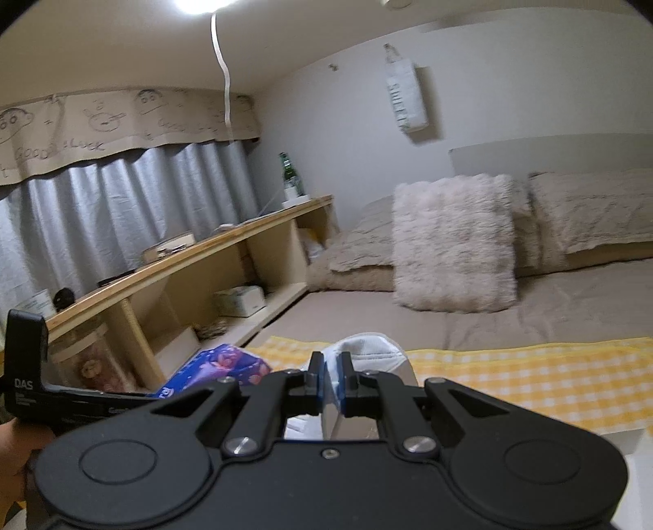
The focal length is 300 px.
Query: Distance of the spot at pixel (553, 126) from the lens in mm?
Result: 826
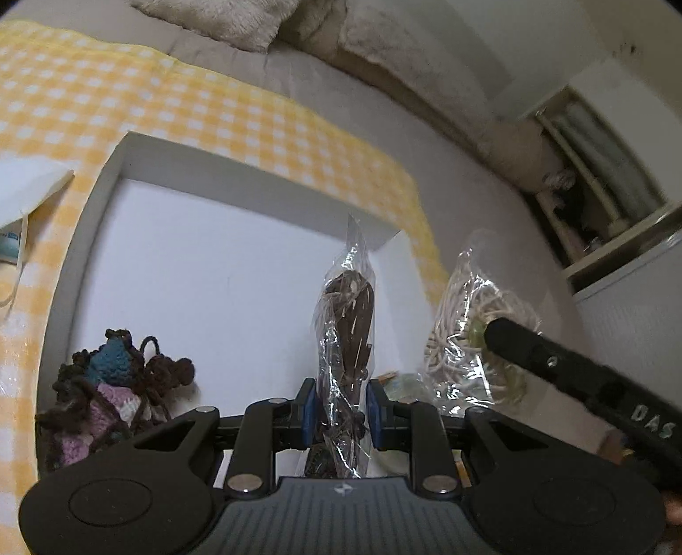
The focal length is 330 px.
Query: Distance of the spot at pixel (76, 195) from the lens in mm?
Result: 204
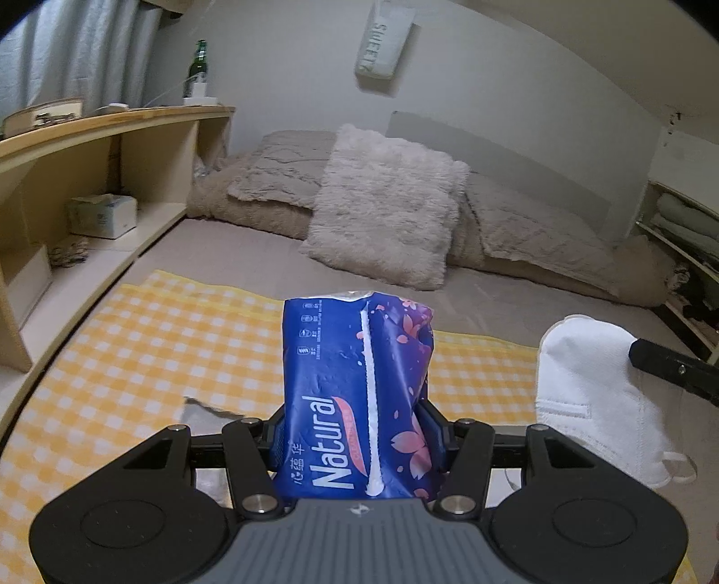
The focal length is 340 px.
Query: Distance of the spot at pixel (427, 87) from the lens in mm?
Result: 953
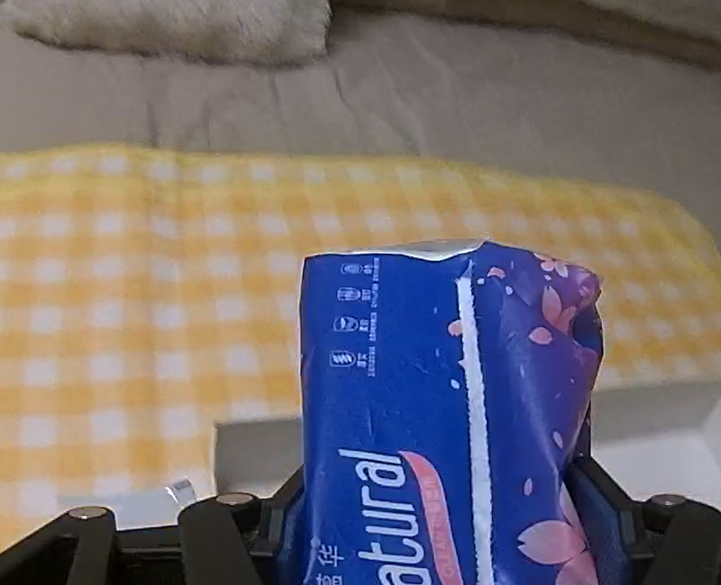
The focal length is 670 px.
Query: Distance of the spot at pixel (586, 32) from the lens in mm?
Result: 898
